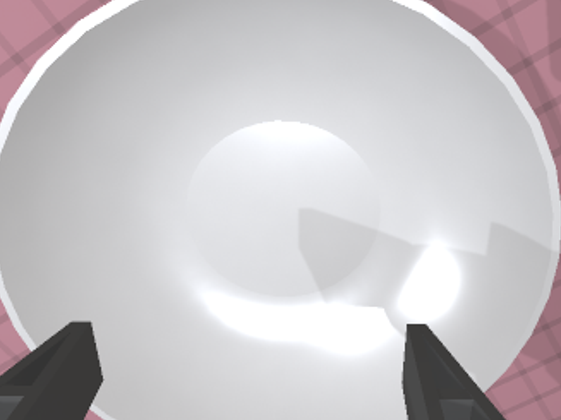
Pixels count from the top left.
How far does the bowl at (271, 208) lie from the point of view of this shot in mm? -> 230 mm
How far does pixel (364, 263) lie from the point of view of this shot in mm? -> 239 mm
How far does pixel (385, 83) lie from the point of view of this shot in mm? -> 194 mm
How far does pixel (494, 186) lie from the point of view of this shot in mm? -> 196 mm
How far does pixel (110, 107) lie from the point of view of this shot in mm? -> 196 mm
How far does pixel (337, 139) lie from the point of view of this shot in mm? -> 216 mm
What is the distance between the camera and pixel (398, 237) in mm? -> 232 mm
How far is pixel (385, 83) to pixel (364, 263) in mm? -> 81 mm
